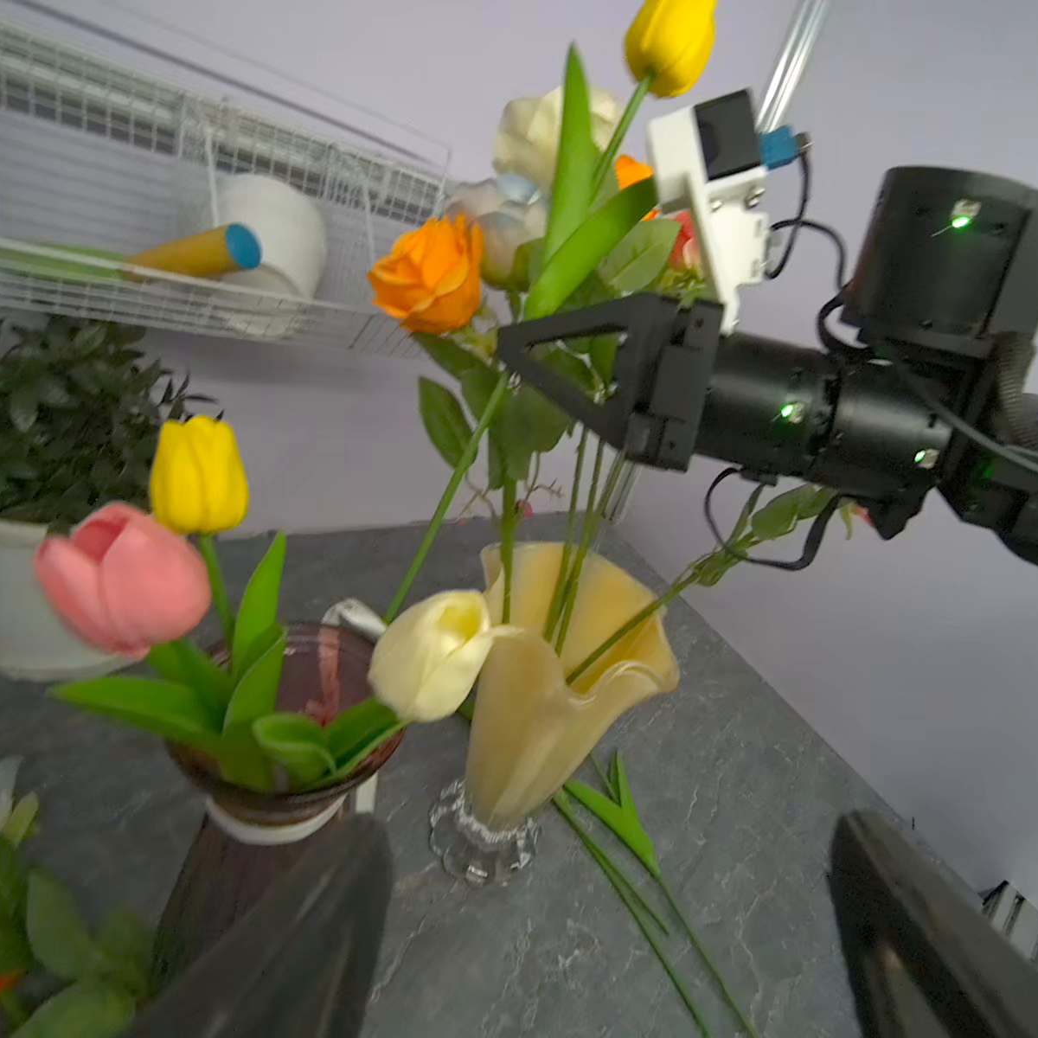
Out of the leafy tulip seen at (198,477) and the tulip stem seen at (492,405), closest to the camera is the leafy tulip.
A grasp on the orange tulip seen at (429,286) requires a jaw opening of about 61 mm.
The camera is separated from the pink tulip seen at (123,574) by 166 mm.
